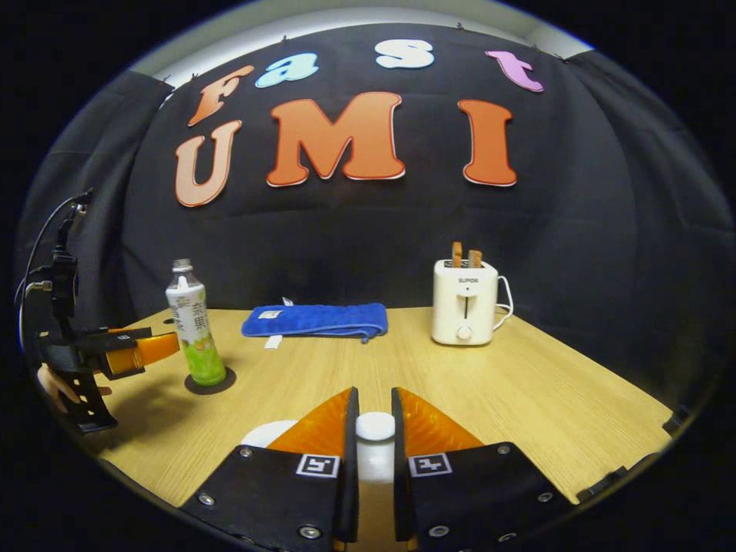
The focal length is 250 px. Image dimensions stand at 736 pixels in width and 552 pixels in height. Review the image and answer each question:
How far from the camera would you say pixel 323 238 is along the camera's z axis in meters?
0.645

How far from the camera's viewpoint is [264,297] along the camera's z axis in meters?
0.698

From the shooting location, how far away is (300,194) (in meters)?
0.612

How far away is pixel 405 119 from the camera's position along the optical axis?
53.3cm

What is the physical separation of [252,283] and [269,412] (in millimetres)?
519

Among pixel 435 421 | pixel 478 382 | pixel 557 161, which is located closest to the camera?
pixel 435 421

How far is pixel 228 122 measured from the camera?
53.3cm

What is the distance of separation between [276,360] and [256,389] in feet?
0.331

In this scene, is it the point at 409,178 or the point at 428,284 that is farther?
the point at 428,284

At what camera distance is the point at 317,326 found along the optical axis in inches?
20.16

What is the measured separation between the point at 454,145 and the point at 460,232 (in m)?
0.277

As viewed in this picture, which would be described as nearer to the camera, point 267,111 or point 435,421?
point 435,421

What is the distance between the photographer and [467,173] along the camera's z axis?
1.839 ft

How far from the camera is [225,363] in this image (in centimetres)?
36.7

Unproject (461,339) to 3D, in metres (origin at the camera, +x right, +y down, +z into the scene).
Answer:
(0.177, 0.135, 0.427)

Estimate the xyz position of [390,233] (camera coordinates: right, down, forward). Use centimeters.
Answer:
(5.9, -12.6, 63.1)

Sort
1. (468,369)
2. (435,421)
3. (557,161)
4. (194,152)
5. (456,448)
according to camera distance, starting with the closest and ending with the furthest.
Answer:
1. (456,448)
2. (435,421)
3. (468,369)
4. (557,161)
5. (194,152)

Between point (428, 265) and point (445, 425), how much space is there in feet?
1.911

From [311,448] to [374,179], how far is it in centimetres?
63.5

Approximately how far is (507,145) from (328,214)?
55.9 cm

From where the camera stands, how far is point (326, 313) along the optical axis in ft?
1.872

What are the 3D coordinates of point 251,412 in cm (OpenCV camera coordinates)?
(-15.0, 19.7, 24.4)

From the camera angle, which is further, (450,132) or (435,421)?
(450,132)
